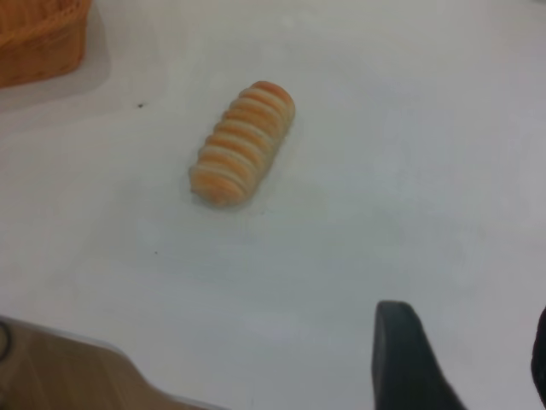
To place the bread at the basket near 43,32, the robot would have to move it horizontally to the left in the image.
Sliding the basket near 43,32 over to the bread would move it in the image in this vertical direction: down.
